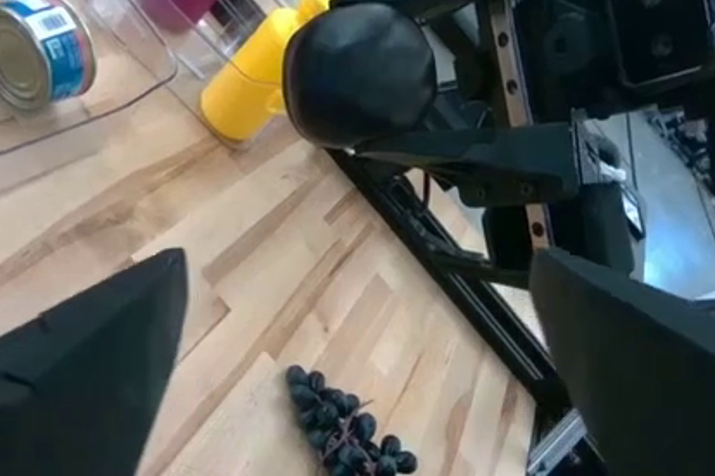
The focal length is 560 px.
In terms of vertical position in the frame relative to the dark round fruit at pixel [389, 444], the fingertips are further up.
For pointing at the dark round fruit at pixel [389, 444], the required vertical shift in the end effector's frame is down.
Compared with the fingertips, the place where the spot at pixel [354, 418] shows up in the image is lower.
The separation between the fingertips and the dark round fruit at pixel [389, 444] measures 40 cm.
